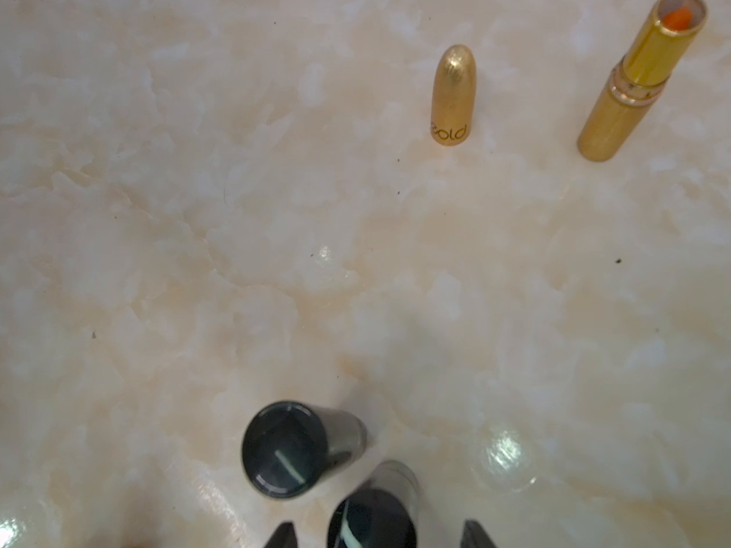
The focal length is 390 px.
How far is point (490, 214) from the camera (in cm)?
17.5
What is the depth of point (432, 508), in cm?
15.0
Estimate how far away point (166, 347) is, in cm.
17.8
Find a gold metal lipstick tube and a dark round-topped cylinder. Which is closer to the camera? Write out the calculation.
Gold metal lipstick tube: pixel (677, 17), depth ≈ 12.3 cm
Dark round-topped cylinder: pixel (303, 439), depth ≈ 8.4 cm
Comparison: 8.4 < 12.3
Answer: dark round-topped cylinder
